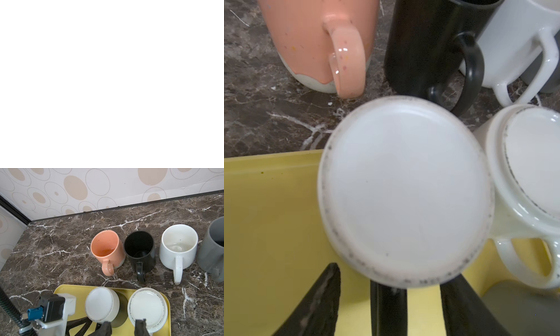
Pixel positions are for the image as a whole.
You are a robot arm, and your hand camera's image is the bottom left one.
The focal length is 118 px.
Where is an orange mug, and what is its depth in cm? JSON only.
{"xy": [107, 246], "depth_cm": 40.1}
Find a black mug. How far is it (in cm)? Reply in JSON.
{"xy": [139, 246], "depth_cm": 36.6}
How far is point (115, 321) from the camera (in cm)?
27.0
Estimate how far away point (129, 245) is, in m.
0.342
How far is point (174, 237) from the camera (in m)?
0.334
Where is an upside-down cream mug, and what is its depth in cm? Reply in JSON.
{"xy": [145, 308], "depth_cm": 24.1}
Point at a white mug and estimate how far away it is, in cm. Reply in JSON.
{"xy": [179, 244], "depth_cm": 35.6}
